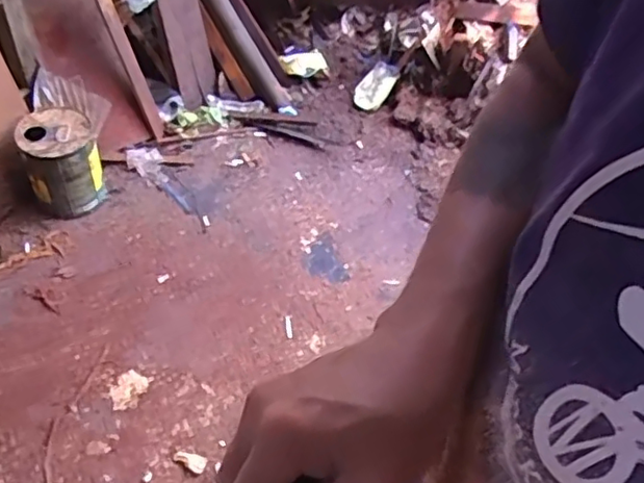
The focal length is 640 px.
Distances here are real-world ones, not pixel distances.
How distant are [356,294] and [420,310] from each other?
1.12 metres

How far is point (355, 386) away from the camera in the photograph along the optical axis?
29.4cm

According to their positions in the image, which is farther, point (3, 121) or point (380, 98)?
point (380, 98)

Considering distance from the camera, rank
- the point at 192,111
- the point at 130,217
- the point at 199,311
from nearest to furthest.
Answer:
the point at 199,311 → the point at 130,217 → the point at 192,111

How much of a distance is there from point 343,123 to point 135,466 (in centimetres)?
109.6

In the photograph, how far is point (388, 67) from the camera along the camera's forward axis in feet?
6.09

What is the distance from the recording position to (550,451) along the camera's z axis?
0.27 m

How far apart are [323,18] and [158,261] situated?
3.361 ft

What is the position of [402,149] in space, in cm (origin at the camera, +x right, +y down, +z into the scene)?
(22.3, -25.8, 179.9)

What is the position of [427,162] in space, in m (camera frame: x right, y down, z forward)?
(0.287, -0.215, 1.766)

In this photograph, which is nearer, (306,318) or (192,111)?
(306,318)

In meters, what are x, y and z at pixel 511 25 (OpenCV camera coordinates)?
(0.512, -0.586, 1.762)

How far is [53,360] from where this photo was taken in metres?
1.28

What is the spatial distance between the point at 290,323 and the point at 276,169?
0.48 m

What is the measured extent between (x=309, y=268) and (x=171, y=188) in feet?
1.40

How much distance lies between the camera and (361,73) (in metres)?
2.01

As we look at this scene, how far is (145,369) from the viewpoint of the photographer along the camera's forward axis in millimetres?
1278

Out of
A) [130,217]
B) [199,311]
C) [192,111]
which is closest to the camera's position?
[199,311]

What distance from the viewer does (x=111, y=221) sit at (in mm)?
1509

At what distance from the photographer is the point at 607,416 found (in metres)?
0.26

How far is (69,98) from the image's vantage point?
1596 mm

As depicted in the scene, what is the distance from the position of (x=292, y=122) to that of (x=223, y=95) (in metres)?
0.21

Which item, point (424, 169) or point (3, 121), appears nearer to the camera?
point (3, 121)
